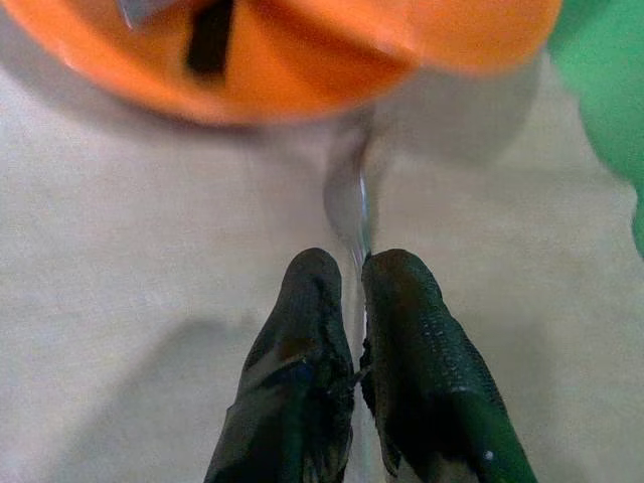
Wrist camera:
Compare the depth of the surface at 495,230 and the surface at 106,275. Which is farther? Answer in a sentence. In this photo, of the surface at 495,230 and the surface at 106,275, the more distant one is the surface at 495,230.
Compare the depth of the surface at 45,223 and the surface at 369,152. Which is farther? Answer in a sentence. In this photo, of the surface at 45,223 and the surface at 369,152, the more distant one is the surface at 369,152.
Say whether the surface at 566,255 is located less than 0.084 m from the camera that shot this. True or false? False
